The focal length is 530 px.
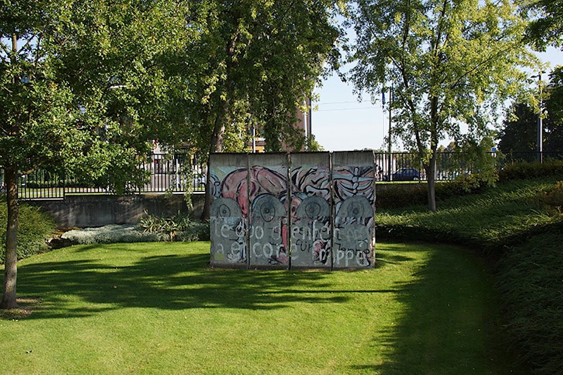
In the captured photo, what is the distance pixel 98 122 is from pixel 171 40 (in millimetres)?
2258

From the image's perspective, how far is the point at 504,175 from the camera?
1897 cm

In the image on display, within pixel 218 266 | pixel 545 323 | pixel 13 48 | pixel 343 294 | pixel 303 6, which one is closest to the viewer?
pixel 545 323

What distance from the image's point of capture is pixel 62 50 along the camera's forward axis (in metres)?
8.31

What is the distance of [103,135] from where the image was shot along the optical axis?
8625 mm

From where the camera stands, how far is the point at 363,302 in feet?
30.9

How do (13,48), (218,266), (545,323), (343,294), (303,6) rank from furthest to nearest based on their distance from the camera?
(303,6)
(218,266)
(343,294)
(13,48)
(545,323)

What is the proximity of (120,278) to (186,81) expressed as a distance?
17.9ft

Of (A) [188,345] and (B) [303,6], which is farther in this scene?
(B) [303,6]

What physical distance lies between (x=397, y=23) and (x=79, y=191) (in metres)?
12.6

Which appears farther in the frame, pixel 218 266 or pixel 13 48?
pixel 218 266

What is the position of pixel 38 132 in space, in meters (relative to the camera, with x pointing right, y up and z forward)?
(-3.35, 0.76, 7.31)

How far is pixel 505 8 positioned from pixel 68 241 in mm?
15786

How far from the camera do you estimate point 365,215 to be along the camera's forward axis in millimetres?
11758

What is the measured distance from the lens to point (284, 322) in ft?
27.2

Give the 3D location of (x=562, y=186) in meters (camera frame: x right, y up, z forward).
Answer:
(7.93, 0.02, 14.95)

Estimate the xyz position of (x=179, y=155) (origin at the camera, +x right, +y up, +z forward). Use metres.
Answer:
(-3.66, 1.16, 19.08)

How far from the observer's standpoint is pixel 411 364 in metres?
6.45

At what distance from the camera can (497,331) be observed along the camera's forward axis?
25.0 ft

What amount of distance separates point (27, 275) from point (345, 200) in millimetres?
7372

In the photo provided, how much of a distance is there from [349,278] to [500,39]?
10588 millimetres

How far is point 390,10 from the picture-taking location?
17.7 meters

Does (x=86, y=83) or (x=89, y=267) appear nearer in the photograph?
(x=86, y=83)
